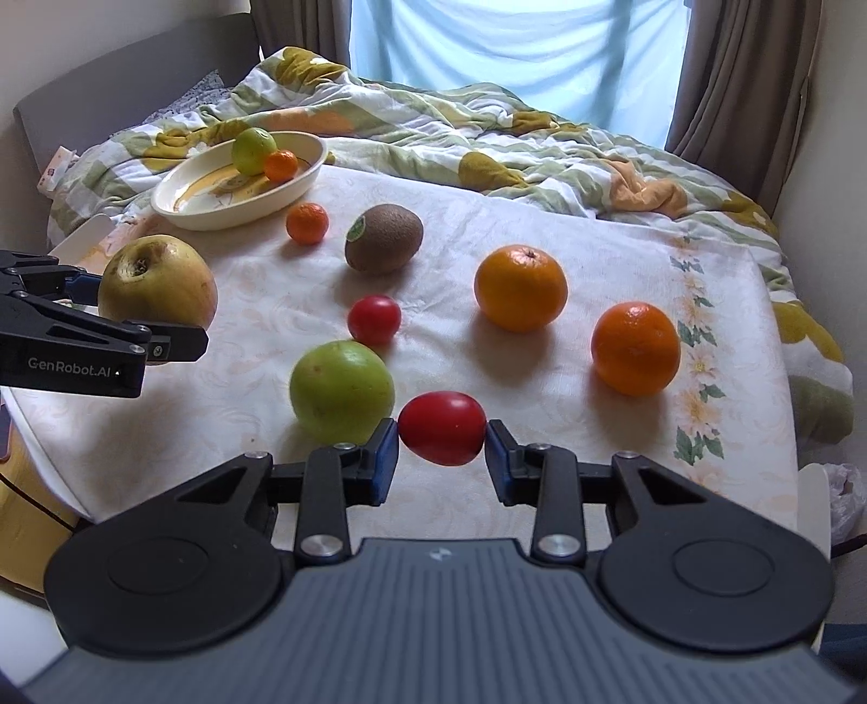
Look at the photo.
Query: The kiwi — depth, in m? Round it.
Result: 0.26 m from the camera.
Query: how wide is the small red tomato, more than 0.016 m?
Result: Yes.
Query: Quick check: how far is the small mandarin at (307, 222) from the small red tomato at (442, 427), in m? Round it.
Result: Around 0.23 m.
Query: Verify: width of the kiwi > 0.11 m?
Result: No.
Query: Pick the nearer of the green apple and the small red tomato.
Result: Should be the small red tomato.
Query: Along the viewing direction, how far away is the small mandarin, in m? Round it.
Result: 0.30 m.
